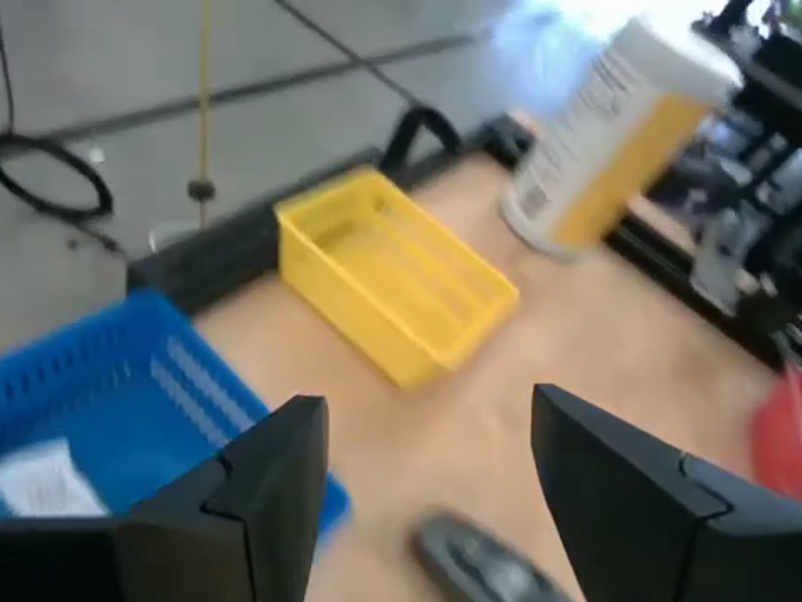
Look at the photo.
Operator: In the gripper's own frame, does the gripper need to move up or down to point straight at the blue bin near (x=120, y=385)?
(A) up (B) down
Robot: (B) down
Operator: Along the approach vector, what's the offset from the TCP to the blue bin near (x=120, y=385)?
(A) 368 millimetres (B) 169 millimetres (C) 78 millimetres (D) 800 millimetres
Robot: (B) 169 millimetres
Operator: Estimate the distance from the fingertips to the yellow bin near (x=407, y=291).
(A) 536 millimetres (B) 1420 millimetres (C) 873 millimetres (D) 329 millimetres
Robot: (D) 329 millimetres
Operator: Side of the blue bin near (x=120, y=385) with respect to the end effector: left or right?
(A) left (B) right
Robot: (A) left
